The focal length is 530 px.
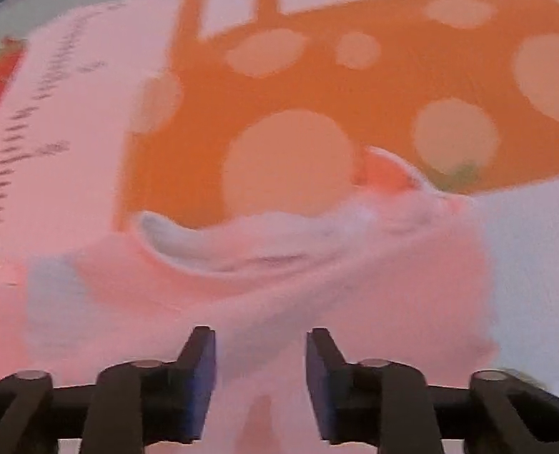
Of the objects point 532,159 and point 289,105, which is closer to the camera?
point 532,159

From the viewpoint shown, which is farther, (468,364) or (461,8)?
(461,8)

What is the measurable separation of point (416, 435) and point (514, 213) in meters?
0.211

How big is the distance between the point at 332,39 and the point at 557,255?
8.14 inches

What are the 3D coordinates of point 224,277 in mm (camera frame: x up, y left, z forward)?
(-24, 27, 256)

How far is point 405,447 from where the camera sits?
6.8cm

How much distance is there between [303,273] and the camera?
0.811 ft

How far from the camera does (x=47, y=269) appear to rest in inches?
11.07

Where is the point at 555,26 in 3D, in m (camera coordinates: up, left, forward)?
(0.133, -0.186, 0.307)

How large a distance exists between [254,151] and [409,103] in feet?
0.315

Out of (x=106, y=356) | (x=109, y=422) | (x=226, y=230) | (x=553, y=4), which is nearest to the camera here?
(x=109, y=422)

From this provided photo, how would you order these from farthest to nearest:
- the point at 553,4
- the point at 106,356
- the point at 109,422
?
the point at 553,4
the point at 106,356
the point at 109,422

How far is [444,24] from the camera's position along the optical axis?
32.9 cm

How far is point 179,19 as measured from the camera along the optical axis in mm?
437

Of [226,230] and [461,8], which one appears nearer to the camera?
[226,230]

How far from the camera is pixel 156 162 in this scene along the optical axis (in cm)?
32.9

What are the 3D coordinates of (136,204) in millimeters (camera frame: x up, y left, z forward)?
(14, 87, 316)

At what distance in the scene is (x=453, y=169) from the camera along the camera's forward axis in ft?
0.898

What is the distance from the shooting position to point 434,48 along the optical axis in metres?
0.321

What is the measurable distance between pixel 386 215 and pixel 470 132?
0.078 metres

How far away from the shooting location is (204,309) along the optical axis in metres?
0.253

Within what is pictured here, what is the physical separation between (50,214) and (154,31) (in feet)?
0.665

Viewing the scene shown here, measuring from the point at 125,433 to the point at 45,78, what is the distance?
45.9 centimetres
